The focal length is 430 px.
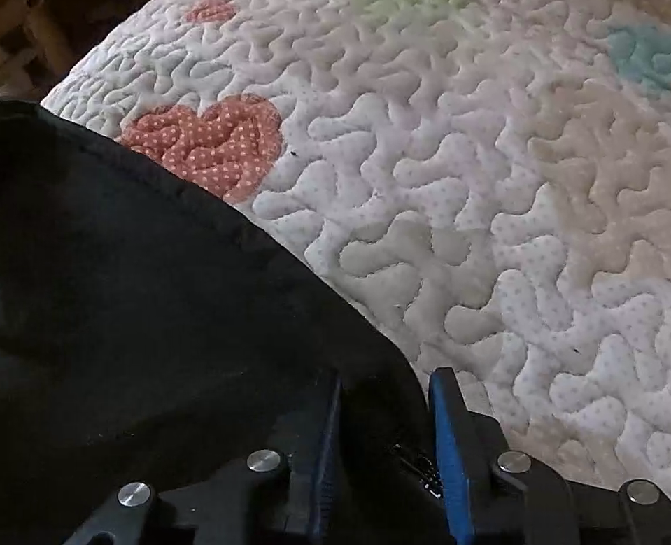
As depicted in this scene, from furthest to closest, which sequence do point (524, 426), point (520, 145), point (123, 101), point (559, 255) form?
point (123, 101) → point (520, 145) → point (559, 255) → point (524, 426)

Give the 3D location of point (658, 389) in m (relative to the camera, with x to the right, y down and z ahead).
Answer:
(0.120, 0.045, 0.124)

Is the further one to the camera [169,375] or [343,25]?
[343,25]

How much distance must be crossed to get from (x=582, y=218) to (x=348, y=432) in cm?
12.5

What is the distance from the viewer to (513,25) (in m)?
0.217

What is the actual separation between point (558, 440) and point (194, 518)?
12.0 cm

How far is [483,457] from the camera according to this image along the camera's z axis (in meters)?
0.078

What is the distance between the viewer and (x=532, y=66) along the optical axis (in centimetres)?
19.6

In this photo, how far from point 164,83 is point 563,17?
249 mm

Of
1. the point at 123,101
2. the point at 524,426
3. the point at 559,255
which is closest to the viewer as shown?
the point at 524,426

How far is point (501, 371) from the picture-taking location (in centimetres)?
14.1

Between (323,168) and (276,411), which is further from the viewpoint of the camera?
(323,168)

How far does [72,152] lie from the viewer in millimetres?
197

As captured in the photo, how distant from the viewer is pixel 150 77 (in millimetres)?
229

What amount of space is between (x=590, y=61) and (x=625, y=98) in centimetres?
3.3

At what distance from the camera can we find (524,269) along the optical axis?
15.3 centimetres

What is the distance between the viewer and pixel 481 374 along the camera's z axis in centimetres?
14.1

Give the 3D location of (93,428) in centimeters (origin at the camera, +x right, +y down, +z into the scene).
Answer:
(-9.6, 6.0, 14.1)

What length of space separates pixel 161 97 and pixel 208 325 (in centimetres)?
14.7

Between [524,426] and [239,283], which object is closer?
[524,426]

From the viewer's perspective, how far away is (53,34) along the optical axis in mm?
610

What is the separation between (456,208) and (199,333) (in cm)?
11.1

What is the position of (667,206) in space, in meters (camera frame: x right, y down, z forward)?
(0.149, -0.030, 0.151)
